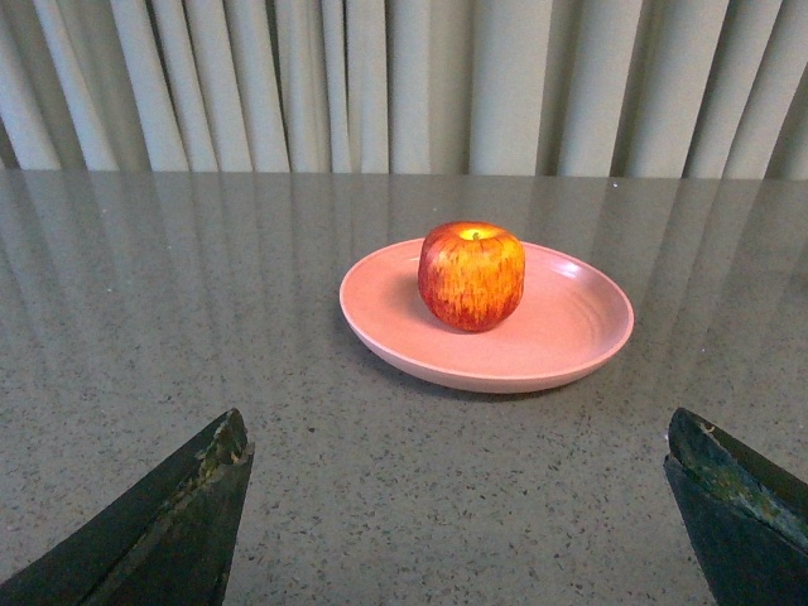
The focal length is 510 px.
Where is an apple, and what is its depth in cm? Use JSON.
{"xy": [472, 259], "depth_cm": 30.5}
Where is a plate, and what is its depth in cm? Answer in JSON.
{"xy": [571, 322], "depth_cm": 34.7}
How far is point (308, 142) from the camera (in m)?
0.689
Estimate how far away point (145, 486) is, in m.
0.075
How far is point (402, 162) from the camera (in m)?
0.710
